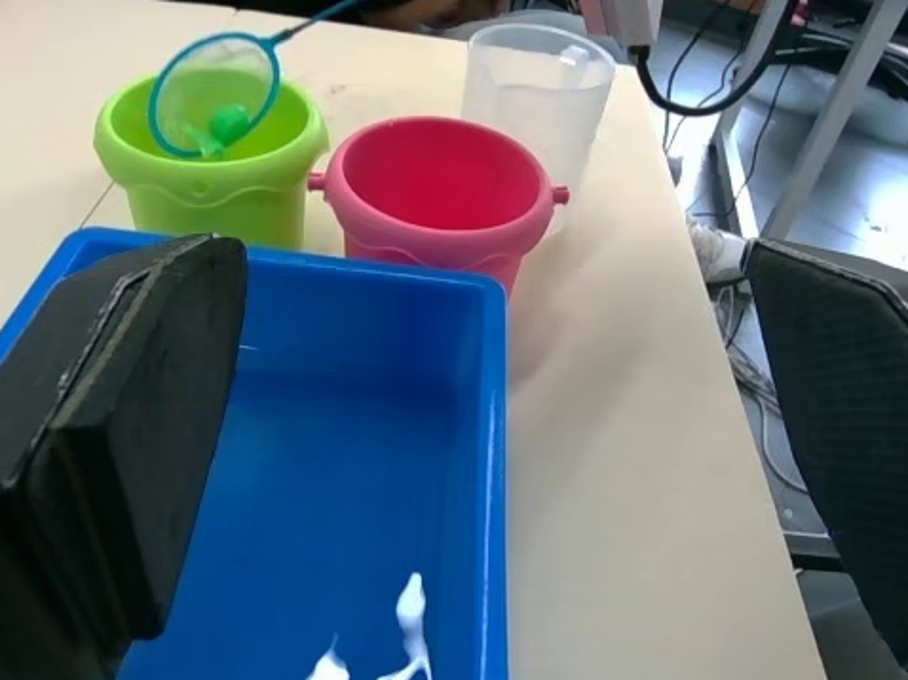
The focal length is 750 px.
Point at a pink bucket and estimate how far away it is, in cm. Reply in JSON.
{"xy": [426, 192], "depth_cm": 41.9}
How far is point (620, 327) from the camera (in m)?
0.45
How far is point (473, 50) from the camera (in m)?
0.44
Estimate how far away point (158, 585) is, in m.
0.07
